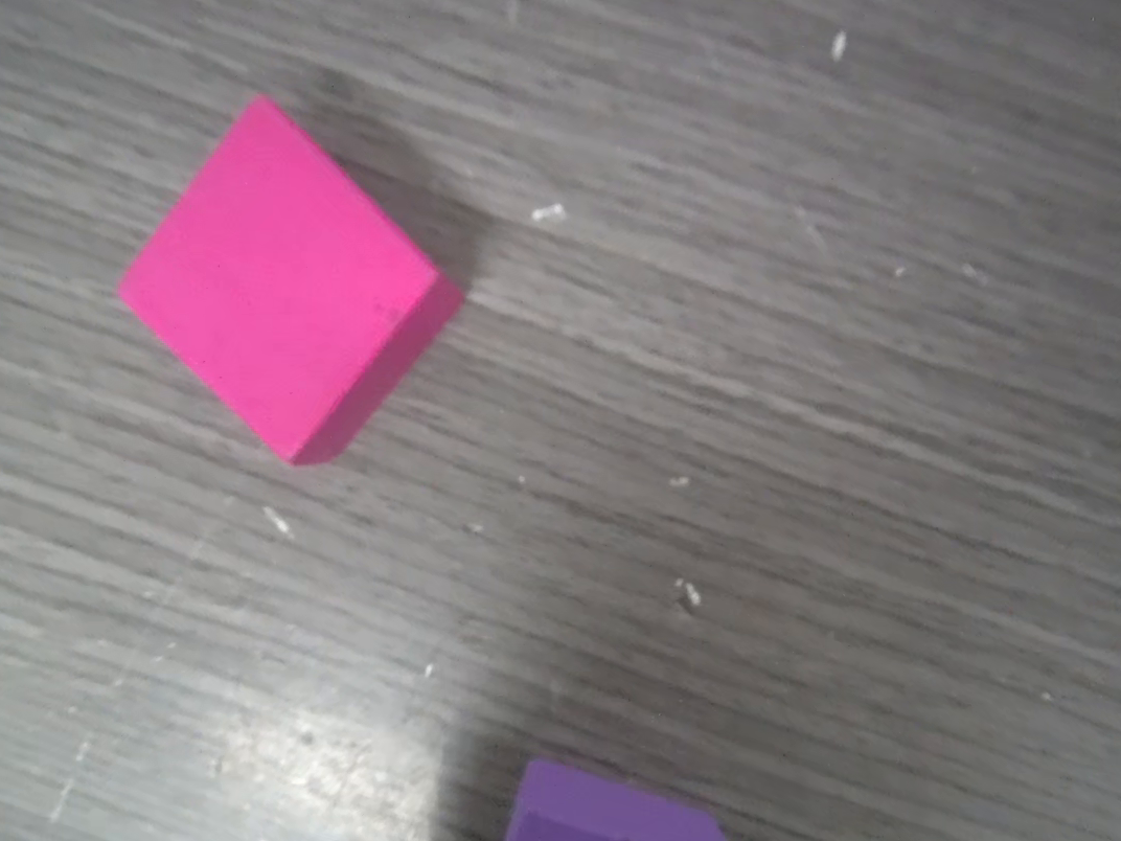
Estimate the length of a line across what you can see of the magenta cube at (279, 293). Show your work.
True size: about 3.0 cm
Edge pixels: (198, 376), (373, 199)
Apparent size = sqrt((373 - 198)^2 + (376 - 199)^2) = 249 px
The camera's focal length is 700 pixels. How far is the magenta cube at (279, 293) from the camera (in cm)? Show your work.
Depth = focal length * true size / apparent size = 700 * 3.0 / 249 = 8.4 cm
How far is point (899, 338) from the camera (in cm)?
9.4
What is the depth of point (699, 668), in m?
0.102
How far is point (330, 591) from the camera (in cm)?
10.5
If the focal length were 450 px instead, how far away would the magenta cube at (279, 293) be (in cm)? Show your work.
Depth = focal length * true size / apparent size = 450 * 3.0 / 249 = 5.4 cm
